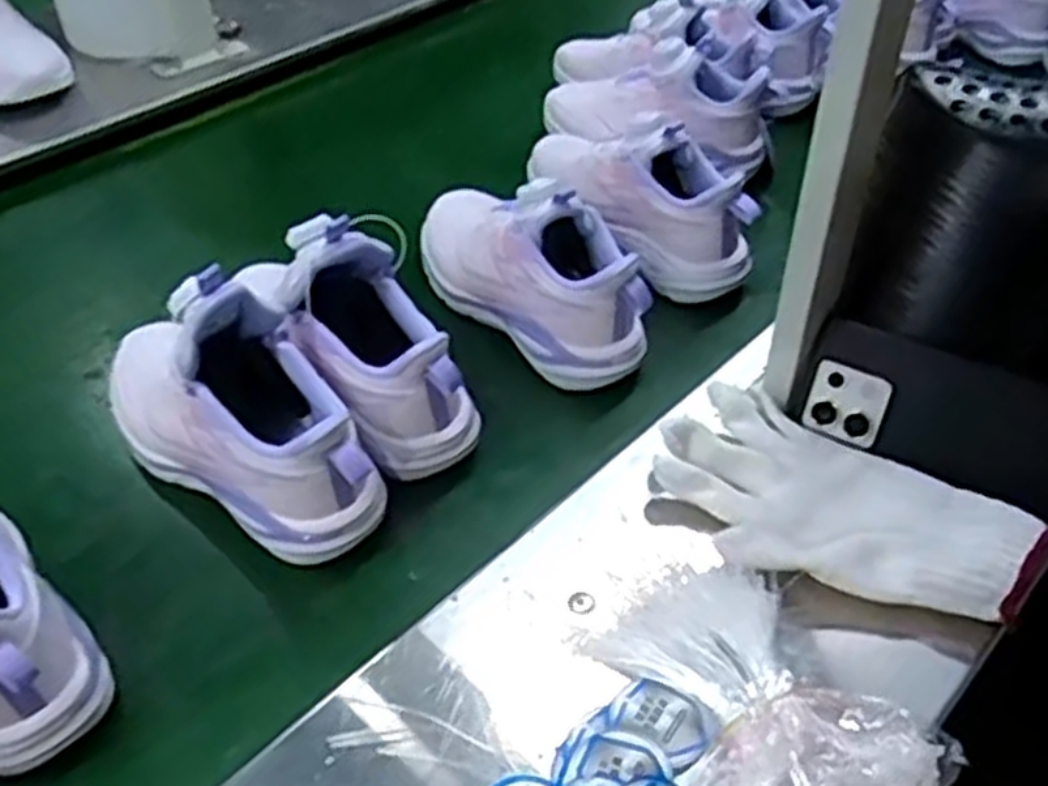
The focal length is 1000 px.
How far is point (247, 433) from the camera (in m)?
0.527
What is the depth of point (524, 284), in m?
0.669
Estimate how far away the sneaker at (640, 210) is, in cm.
77.2
